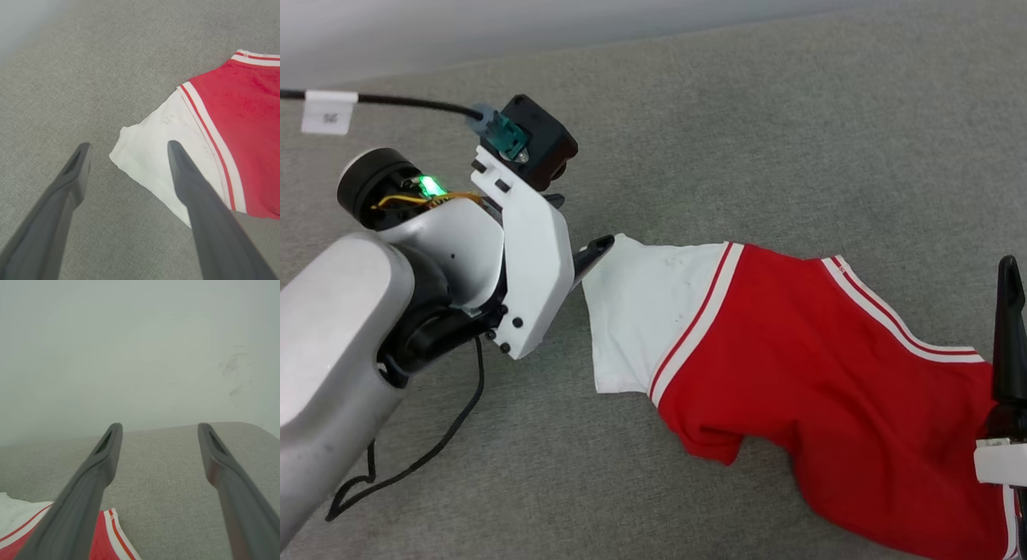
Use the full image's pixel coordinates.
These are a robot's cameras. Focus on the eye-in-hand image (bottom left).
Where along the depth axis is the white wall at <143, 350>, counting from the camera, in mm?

Close to 554 mm.

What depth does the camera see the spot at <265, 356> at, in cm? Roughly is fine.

Its depth is about 57 cm.

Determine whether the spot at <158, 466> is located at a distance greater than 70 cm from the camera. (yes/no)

No

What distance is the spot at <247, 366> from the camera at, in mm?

The depth is 577 mm.

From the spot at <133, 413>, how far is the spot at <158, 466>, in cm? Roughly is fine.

roughly 32 cm

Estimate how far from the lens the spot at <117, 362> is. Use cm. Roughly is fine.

Estimated at 57 cm.

